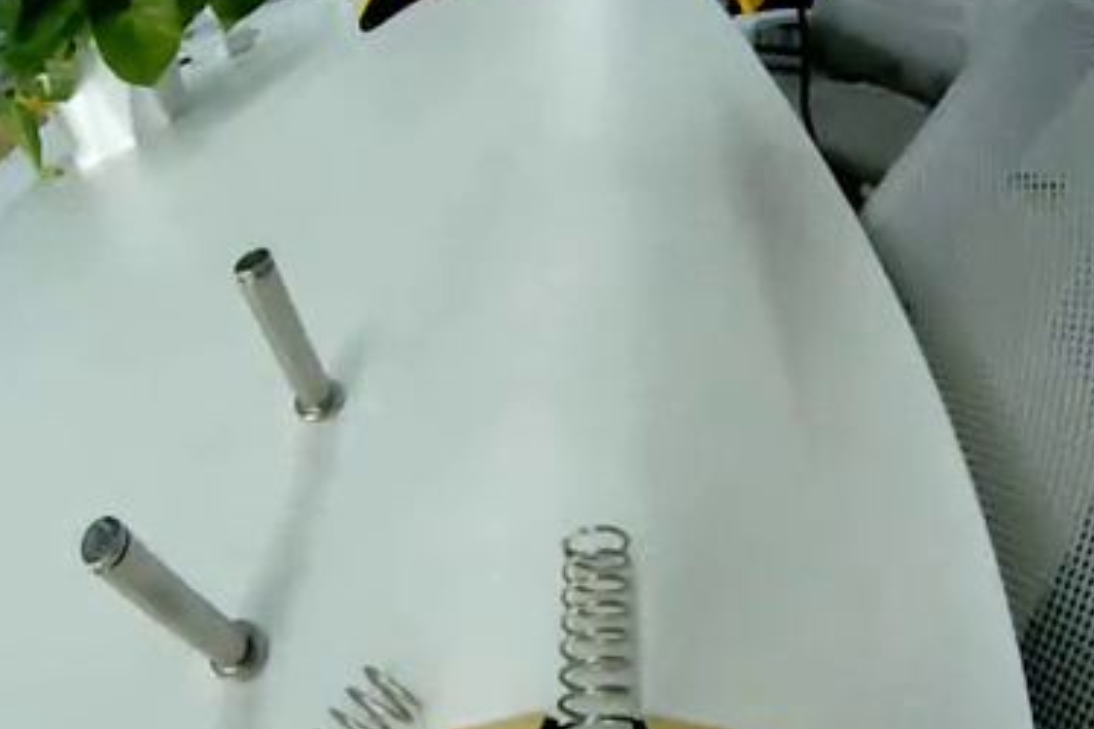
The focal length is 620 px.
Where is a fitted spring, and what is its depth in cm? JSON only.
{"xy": [596, 704], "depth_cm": 12.9}
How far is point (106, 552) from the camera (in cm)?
9.0
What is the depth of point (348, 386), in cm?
19.3
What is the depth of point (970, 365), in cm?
19.5
